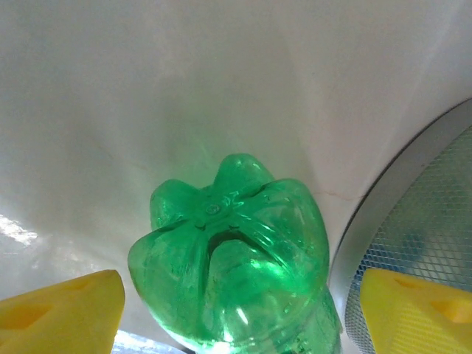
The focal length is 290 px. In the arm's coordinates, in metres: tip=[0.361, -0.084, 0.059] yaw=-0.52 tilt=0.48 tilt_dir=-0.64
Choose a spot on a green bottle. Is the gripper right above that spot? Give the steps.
Green bottle: at (228, 271)
Going straight down, the gripper lands at: (241, 284)
Gap right in the image ≈ -0.006 m
Gap up in the image ≈ 0.013 m
Image right, in the arm's axes = (cos(yaw), sin(yaw)) = (cos(-0.52), sin(-0.52)) = (0.868, -0.497)
Image up, in the arm's axes = (-sin(yaw), cos(yaw)) = (0.497, 0.868)
Move = gap right · image right + gap up · image up = -0.006 · (0.868, -0.497) + 0.013 · (0.497, 0.868) = (0.001, 0.014) m
Goal = tip + move = (0.361, -0.084) + (0.001, 0.014) = (0.362, -0.070) m
Distance to move = √(0.001² + 0.014²) = 0.014 m
Lined up (within 0.02 m)? 0.014 < 0.02, so yes
